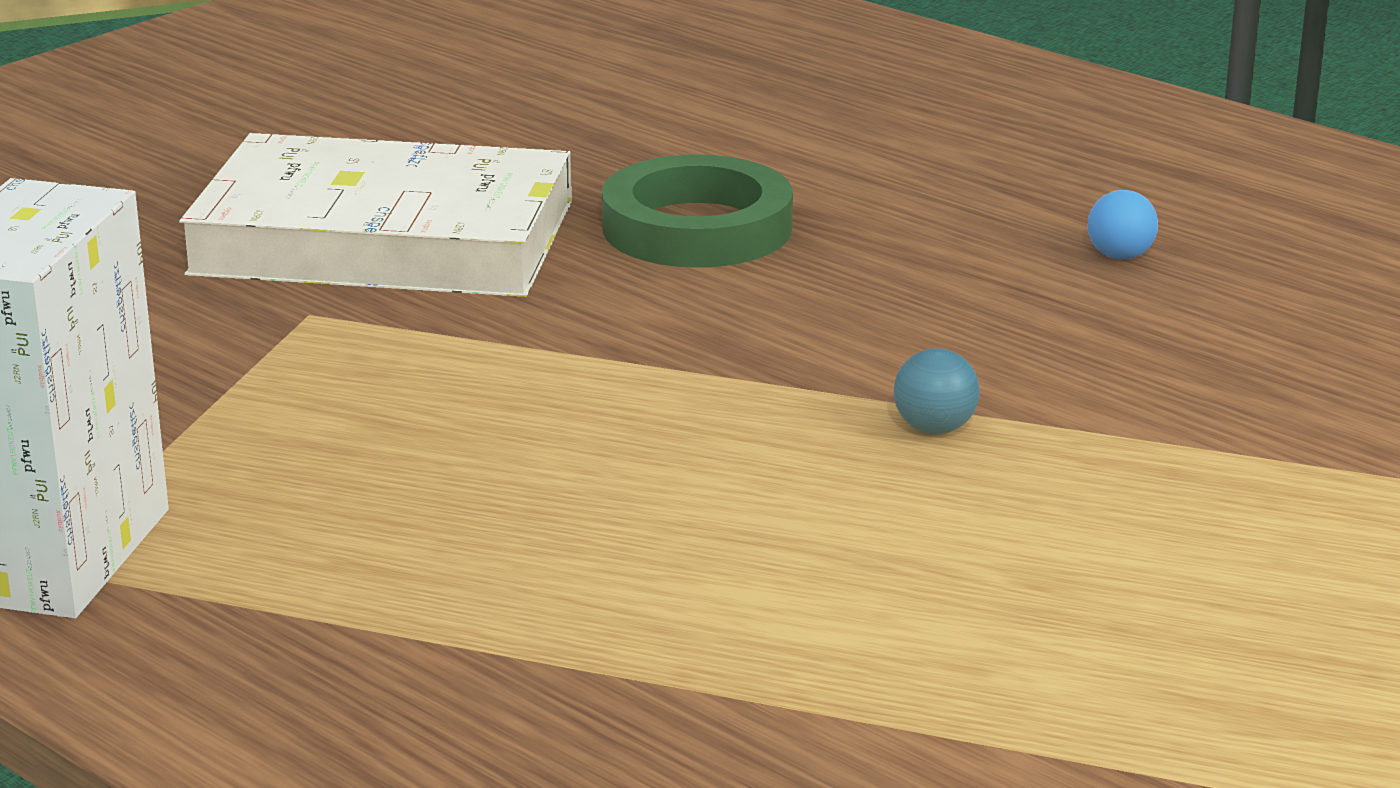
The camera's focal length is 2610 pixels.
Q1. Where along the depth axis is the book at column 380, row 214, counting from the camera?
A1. 147cm or so.

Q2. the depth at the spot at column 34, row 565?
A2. I'd estimate 114cm.

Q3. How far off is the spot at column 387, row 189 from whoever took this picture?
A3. Maybe 150cm.

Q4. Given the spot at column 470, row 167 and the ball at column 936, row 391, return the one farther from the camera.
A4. The spot at column 470, row 167 is the farther one.

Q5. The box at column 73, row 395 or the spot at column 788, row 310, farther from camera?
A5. It's the spot at column 788, row 310.

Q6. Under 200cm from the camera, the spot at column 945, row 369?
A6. yes

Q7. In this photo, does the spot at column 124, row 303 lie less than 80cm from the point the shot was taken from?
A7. no

